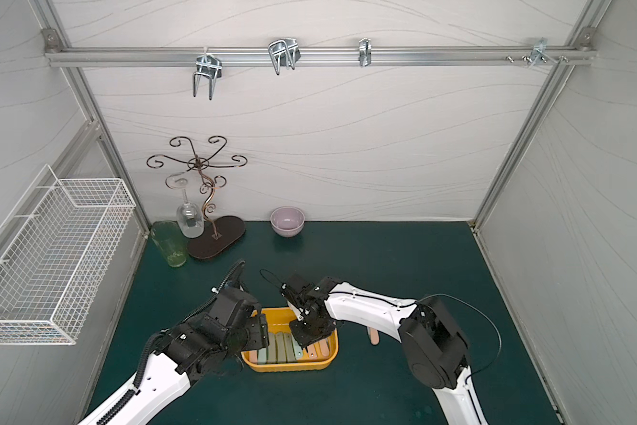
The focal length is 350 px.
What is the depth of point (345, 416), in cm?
83.3
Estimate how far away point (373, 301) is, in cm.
63.5
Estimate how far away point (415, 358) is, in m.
0.550
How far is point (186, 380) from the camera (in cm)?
50.5
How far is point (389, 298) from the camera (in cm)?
61.8
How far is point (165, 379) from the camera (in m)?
0.480
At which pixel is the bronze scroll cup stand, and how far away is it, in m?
(218, 238), 1.179 m
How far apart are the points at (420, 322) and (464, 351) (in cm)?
8.2
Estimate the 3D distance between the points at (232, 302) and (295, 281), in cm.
24.9
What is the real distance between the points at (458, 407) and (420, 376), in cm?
9.5
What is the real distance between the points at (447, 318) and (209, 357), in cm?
38.7
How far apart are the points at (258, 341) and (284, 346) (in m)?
0.258
